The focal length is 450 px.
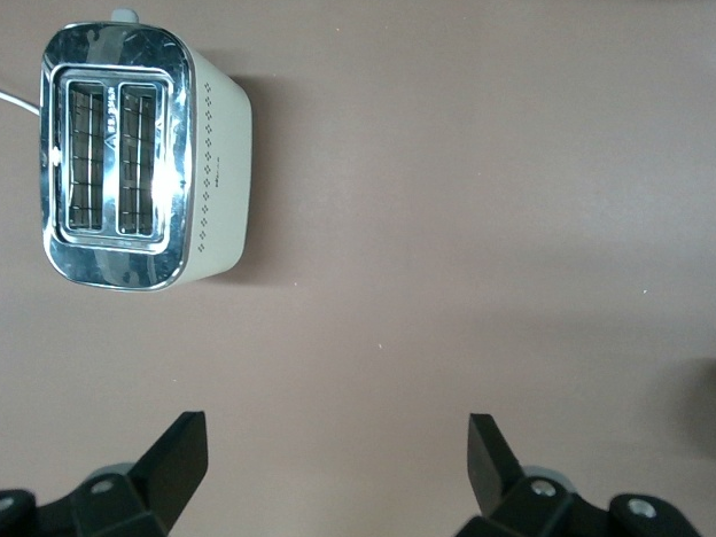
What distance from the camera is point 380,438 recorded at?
0.600m

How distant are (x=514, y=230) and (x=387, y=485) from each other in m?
0.384

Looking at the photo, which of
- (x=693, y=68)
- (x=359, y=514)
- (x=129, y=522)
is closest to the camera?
(x=129, y=522)

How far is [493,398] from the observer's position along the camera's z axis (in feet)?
1.895

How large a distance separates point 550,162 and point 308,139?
0.304 m

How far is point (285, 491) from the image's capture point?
622mm

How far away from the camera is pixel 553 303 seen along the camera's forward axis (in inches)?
21.95

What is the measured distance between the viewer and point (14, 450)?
66.2 centimetres

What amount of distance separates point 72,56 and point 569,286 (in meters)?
0.591

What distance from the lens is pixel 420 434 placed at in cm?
59.3

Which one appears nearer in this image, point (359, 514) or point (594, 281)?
point (594, 281)

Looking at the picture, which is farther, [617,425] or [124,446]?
[124,446]

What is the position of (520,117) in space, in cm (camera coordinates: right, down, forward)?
(19.9, -18.5, 54.1)

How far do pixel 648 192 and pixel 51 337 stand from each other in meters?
0.825

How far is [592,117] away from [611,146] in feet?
0.136

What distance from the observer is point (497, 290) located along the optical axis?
22.18 inches

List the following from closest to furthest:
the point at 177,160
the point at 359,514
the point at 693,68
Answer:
the point at 177,160, the point at 693,68, the point at 359,514

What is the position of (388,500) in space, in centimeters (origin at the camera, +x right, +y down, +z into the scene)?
(4.2, 32.1, 60.7)

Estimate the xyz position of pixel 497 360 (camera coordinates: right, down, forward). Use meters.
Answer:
(0.181, 0.120, 0.572)

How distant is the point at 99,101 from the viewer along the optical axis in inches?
18.35

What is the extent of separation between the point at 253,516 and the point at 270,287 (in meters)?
0.334

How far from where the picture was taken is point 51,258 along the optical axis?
447mm

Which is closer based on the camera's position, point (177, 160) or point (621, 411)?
point (177, 160)
